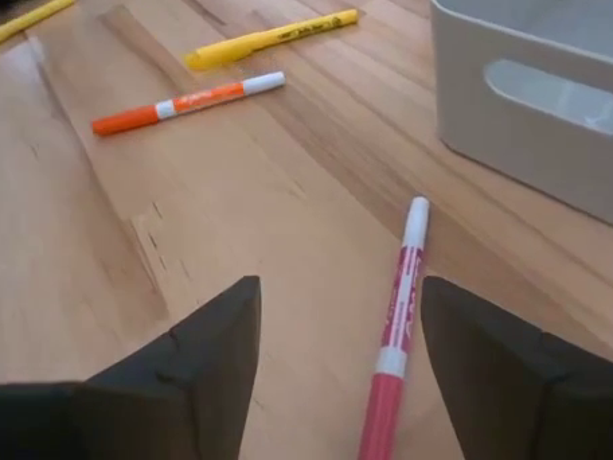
1. From the camera's view, the pink marker at x=386, y=385 is on which side of the yellow marker at x=231, y=50: right or left?
right
2. Which edge should a side-to-side scan start from, right or left, if the orange marker at x=139, y=117 is meant to come after the pink marker at x=386, y=385?
right
3. Seen by the camera, which item is not farther right, the orange marker at x=139, y=117 or the yellow marker at x=231, y=50?
the orange marker
4. Suppose someone stood far beyond both objects, looking straight back toward the camera. Which would be farther from them, the pink marker at x=386, y=385 or the yellow marker at x=231, y=50?
the pink marker
